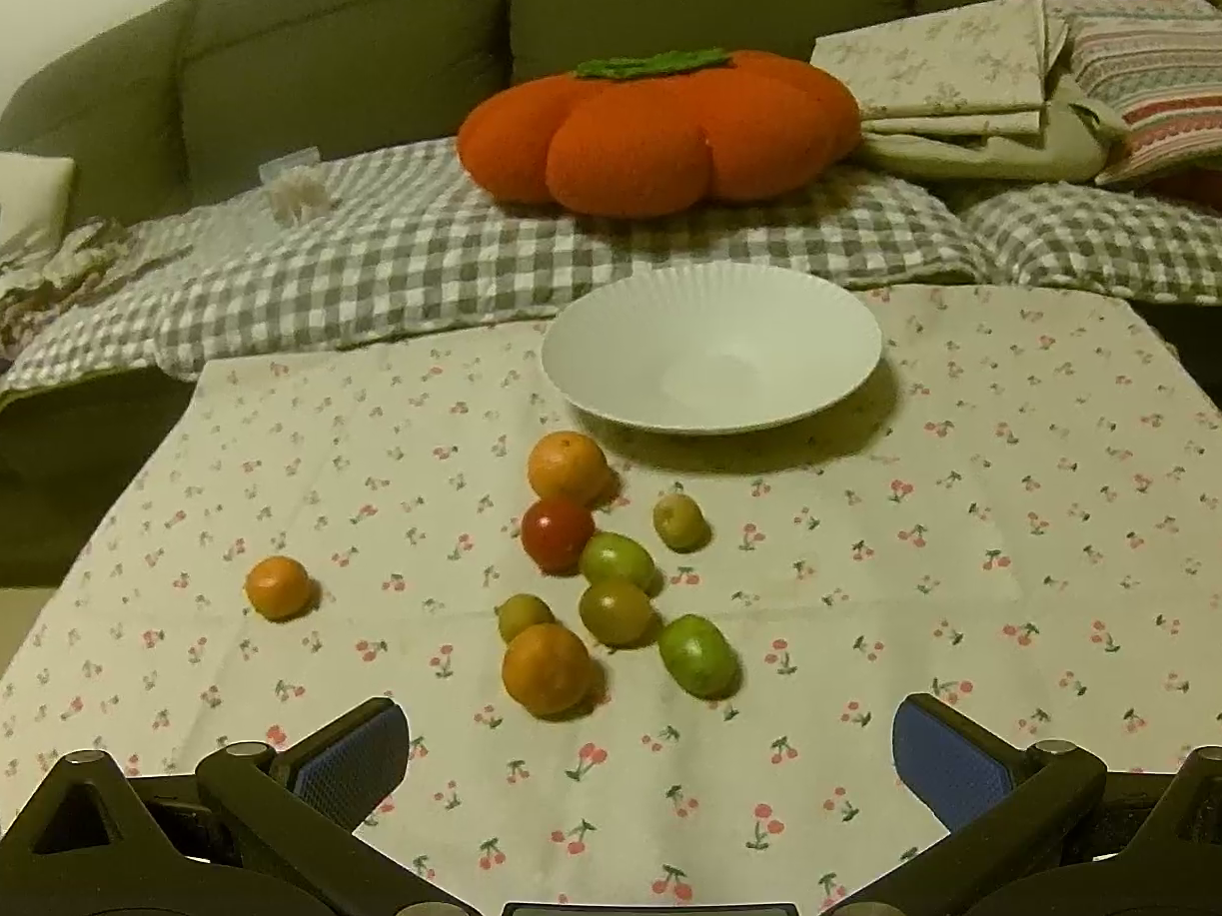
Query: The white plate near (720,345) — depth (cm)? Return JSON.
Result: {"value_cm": 51.0}
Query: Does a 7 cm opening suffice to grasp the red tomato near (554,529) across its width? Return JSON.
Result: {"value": true}
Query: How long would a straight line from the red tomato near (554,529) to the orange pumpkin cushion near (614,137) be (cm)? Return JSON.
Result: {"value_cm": 34.0}
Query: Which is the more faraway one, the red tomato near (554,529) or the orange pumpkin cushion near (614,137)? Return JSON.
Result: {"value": "orange pumpkin cushion"}
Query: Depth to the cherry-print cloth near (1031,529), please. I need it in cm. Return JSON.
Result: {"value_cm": 35.6}
